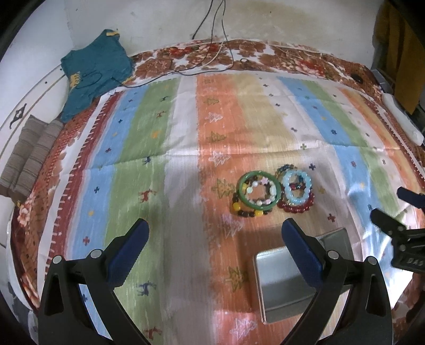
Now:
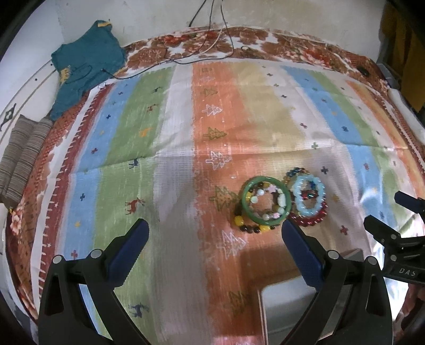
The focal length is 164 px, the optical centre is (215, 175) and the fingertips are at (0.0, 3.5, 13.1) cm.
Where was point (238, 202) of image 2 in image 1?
[236, 192]
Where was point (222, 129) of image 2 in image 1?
[223, 133]
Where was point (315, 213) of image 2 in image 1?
[303, 202]
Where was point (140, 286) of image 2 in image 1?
[149, 264]
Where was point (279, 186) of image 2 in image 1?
[270, 179]
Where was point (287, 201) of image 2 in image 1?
[277, 190]
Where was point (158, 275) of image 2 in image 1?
[166, 252]
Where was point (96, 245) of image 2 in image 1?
[108, 230]
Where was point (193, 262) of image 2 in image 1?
[197, 240]
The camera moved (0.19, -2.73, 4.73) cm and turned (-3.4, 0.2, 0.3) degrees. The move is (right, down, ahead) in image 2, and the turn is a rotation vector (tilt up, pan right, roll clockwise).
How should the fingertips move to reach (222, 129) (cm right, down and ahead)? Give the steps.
Same point in image 1: (223, 133)
Lens distortion: small
With the camera's turn undone = (223, 133) rotated by (3.4, -0.2, -0.3) degrees = (222, 122)
Parallax in y = 122 - 129 = -7 px, too small to triangulate
Estimated depth ≈ 30.2 cm
Right of the camera = (x - centre x) · depth / focal length = (222 - 215) · 30.2 / 164 = 1.3 cm
Down from the camera = (y - centre y) · depth / focal length = (129 - 175) · 30.2 / 164 = -8.5 cm
From the fingertips = (right, down, depth) - fingertips = (1.3, -8.5, 30.2) - (0.0, 3.5, 13.1) = (1.3, -12.0, 17.1) cm
Between the fingers? no
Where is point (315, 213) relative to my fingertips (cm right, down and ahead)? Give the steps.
Same point in image 1: (303, 202)
Lens distortion: too large to triangulate
Estimated depth ≈ 21.2 cm
Right of the camera ≈ 15.3 cm
Down from the camera ≈ 5.9 cm
From the fingertips = (right, down, depth) - fingertips = (15.3, 5.9, 21.2) - (0.0, 3.5, 13.1) = (15.3, 2.4, 8.1) cm
Between the fingers? no
